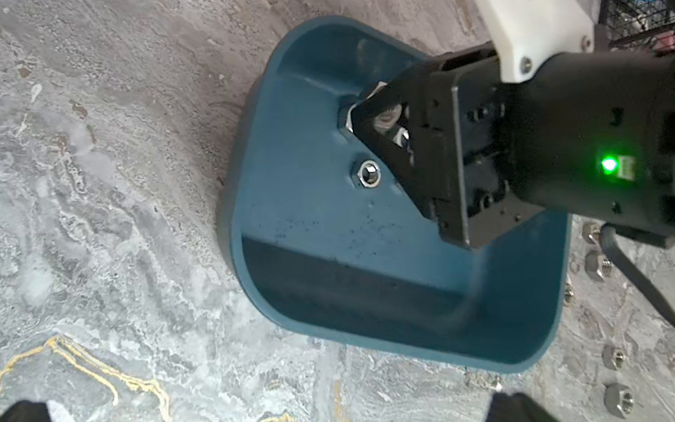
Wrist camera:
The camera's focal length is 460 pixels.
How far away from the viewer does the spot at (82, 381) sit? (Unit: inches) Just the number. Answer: 9.6
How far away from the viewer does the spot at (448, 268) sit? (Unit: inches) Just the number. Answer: 14.9
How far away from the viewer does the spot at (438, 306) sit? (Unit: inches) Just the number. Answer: 14.6
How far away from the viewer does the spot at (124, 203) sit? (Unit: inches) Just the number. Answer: 10.0
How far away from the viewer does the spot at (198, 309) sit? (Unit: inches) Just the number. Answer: 10.9
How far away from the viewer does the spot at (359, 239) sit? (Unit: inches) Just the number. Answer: 13.2
